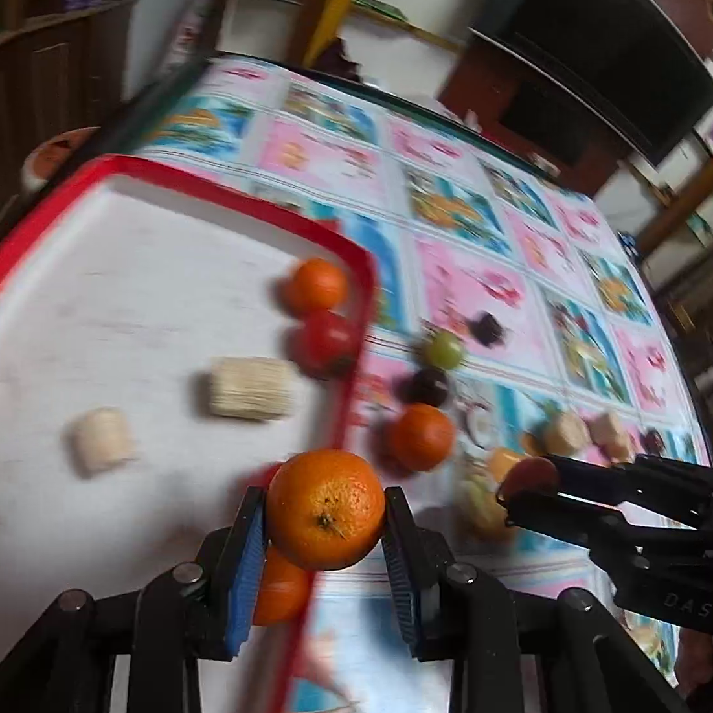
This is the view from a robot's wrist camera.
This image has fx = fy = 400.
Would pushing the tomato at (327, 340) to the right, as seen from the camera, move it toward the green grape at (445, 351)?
Yes.
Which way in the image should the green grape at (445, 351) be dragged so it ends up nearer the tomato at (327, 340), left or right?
Left.
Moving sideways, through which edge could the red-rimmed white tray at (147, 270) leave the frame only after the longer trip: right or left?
Right.
